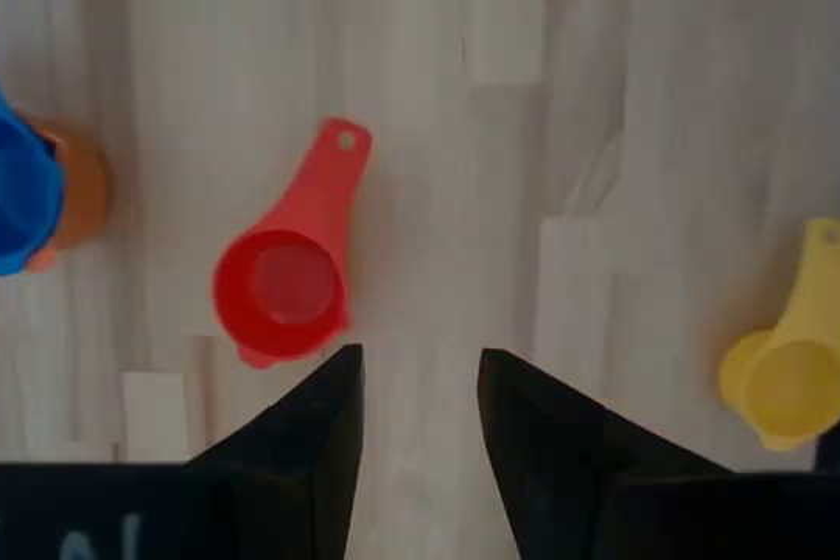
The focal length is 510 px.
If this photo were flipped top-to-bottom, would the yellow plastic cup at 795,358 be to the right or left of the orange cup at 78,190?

right

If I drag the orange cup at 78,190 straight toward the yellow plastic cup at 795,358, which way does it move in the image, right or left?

right

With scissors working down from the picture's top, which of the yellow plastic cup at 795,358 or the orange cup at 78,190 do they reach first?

the orange cup

